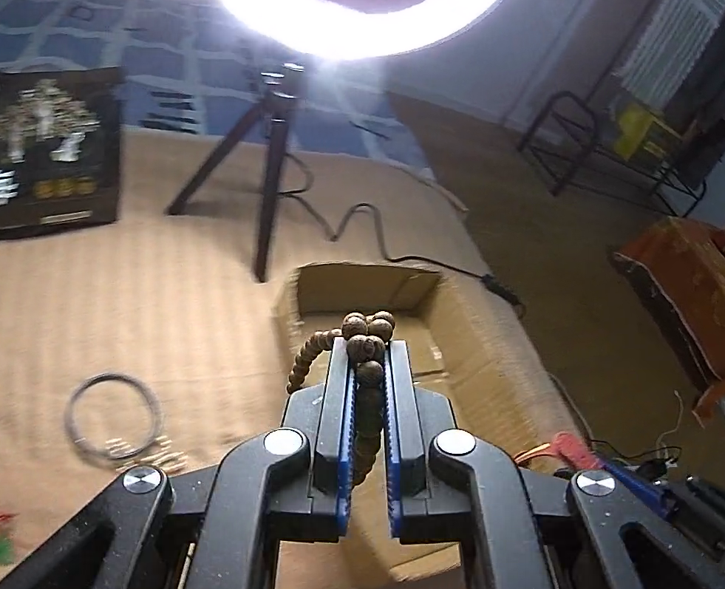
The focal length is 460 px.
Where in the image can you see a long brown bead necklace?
[360, 345]

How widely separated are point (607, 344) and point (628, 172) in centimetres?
187.1

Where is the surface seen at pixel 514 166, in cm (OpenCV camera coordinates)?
(65.0, -53.5, 181.8)

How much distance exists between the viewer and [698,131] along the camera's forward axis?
1.845 metres

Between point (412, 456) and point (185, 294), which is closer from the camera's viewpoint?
point (412, 456)

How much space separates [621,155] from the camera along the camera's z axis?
188.0cm

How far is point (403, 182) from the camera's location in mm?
673

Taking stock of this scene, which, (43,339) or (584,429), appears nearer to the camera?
(43,339)

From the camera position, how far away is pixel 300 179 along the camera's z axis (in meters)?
0.568

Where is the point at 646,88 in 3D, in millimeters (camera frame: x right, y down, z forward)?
(1293, -888, 1610)

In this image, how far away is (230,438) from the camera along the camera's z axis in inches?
12.79

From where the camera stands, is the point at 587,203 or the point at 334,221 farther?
the point at 587,203

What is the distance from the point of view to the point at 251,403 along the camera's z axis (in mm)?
352

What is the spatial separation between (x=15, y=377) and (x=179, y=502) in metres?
0.305

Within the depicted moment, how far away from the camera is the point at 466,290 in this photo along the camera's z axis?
564mm

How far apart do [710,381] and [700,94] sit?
54.48 inches

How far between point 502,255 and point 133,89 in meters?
1.094

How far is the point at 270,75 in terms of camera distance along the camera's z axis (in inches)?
13.50
